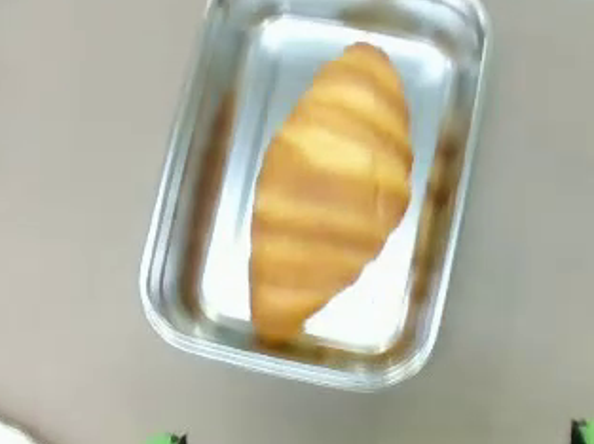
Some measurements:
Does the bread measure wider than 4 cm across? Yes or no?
Yes
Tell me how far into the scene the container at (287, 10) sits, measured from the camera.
33.1 cm
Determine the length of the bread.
12.6 cm
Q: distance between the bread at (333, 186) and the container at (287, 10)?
10.6 cm
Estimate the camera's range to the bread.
29.1 cm
